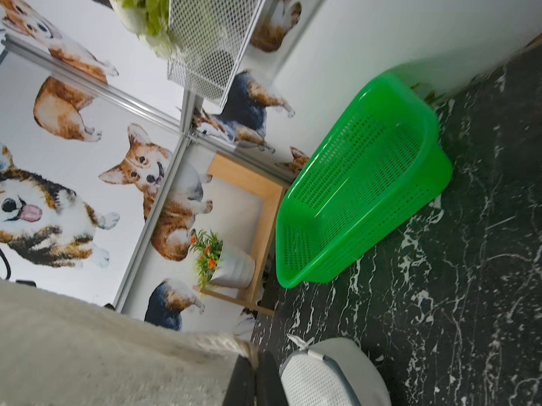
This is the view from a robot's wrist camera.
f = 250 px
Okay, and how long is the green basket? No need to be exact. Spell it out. Thirty-seven centimetres.
